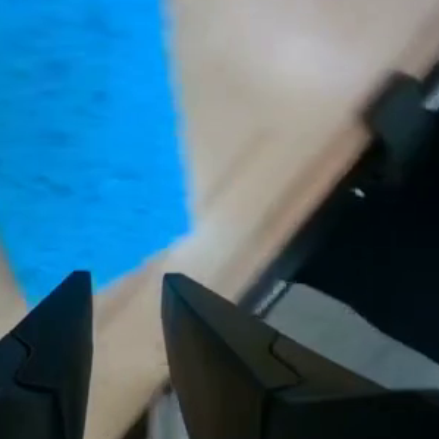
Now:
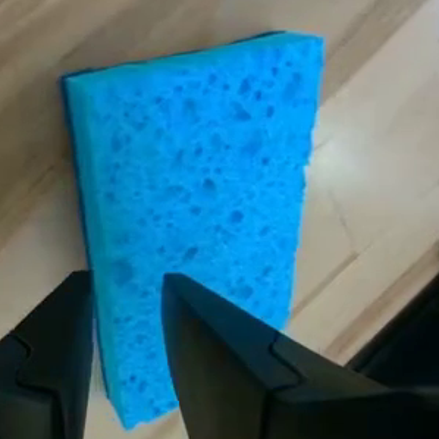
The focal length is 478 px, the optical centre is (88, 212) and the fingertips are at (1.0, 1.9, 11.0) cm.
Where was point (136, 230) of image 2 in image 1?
out of view
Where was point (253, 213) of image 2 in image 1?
[123, 95]
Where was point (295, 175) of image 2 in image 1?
[162, 49]
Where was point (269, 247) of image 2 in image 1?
[152, 128]
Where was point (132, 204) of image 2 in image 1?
out of view
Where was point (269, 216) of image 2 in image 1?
[142, 97]
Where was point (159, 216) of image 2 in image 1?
[16, 104]
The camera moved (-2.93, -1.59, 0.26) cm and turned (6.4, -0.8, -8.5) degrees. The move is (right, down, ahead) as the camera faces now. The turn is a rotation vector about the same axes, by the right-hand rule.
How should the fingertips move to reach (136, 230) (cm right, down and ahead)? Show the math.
Match in image 1: out of view, so can't triangulate
Depth by eye: about 11.2 cm
Right of the camera = (x - centre x) * depth / focal length = (136 - 88) * 11.2 / 478 = 1.1 cm
Down from the camera = (y - centre y) * depth / focal length = (230 - 212) * 11.2 / 478 = 0.4 cm
From the fingertips = (right, down, depth) - fingertips = (1.1, 0.4, 11.2) - (1.0, 1.9, 11.0) = (0.1, -1.5, 0.2) cm
Would closing now pinch that exact spot? maybe
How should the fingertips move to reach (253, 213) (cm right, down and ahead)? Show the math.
Match in image 1: (123, 95)
Lens distortion: small
Corrected for the turn = (123, 95) rotated by (-6.4, 0.8, 8.5) degrees = (142, 157)
Disparity in x = 142 - 253 = -111 px
Pixels from centre = 142 - 88 = 54 px
Depth = (focal length * move right - pixels from centre * move ahead) / disparity = (478 * (-2.93) - 54 * 0.26) / (-111) = (-1400.54 - 14.04) / (-111) = -1414.58 / (-111) = 12.7 cm
Right of the camera = (x - centre x) * depth / focal length = (253 - 88) * 12.7 / 478 = 4.4 cm
Down from the camera = (y - centre y) * depth / focal length = (213 - 212) * 12.7 / 478 = 0.0 cm
From the fingertips = (right, down, depth) - fingertips = (4.4, 0.0, 12.7) - (1.0, 1.9, 11.0) = (3.4, -1.9, 1.7) cm
Would closing now pinch that exact spot? no
